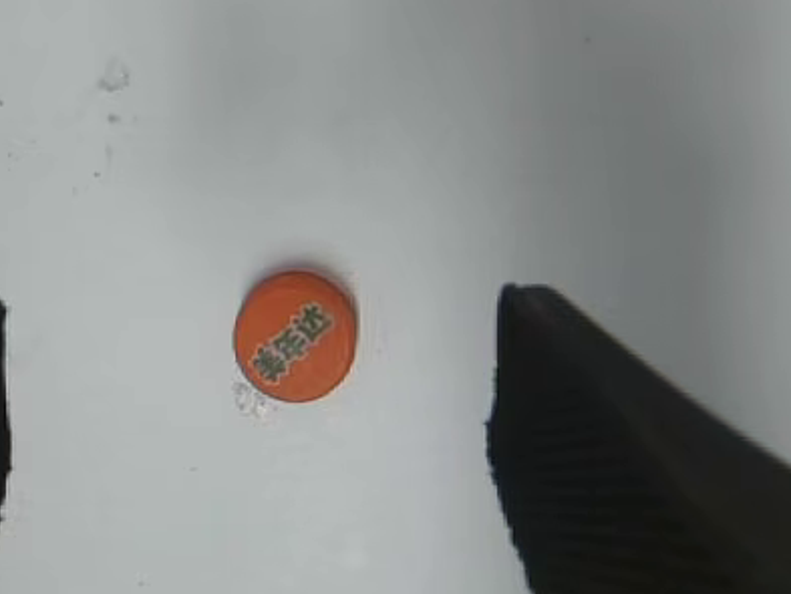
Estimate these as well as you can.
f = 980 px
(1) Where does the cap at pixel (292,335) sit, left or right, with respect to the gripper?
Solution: For the cap at pixel (292,335), it's right.
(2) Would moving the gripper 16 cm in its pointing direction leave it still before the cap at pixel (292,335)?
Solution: no
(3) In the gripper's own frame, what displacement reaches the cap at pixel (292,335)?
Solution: It's 1.1 cm right, 5.6 cm down and 8.9 cm forward in the gripper's frame.
